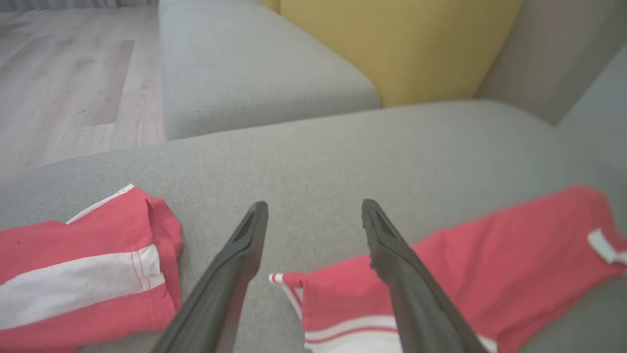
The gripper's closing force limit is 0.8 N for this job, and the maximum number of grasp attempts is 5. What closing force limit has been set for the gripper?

The gripper's closing force limit is set to 0.8 N.

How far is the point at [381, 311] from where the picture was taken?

7.6 in

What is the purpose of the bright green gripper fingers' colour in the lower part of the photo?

The gripper fingers are not bright green; they are dark grey or black.

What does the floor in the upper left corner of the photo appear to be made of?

The floor appears to be made of wood or wood-effect planks.

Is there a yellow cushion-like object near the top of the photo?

Yes, there is.

